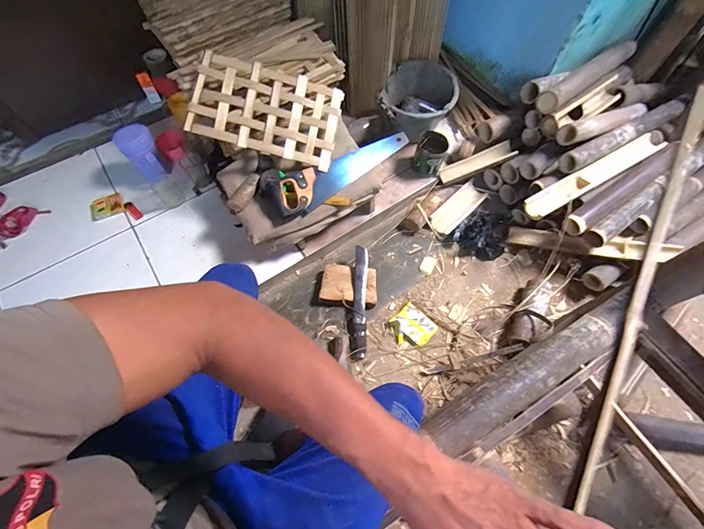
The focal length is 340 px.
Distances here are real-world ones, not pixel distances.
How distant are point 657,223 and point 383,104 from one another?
85.7cm

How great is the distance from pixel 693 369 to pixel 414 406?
19.99 inches

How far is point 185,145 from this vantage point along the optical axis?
1.146 metres

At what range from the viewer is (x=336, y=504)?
0.454 metres

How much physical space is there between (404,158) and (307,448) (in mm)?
944

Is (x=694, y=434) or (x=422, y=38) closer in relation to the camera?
(x=694, y=434)

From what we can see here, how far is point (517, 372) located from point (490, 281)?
0.480m

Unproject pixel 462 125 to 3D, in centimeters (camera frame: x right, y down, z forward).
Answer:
(39.8, -50.1, 121.9)

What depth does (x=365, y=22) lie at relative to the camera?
3.326 ft

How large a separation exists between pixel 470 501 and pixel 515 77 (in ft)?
4.267

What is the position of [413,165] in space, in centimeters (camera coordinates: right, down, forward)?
(20.9, -33.3, 114.5)

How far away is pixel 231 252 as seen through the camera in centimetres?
105.3

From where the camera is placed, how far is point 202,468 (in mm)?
460

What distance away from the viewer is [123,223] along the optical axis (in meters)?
1.092

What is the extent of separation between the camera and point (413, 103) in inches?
45.38

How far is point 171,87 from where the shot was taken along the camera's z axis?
3.903 feet

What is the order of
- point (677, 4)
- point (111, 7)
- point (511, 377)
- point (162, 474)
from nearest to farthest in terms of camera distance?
point (162, 474) → point (511, 377) → point (677, 4) → point (111, 7)

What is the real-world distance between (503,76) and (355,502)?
1.342 m

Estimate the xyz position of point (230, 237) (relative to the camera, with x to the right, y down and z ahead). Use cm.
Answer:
(-38.2, -8.5, 106.7)

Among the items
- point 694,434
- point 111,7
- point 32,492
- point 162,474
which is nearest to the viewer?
point 32,492

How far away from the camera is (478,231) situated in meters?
1.064

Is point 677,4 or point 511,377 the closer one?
point 511,377
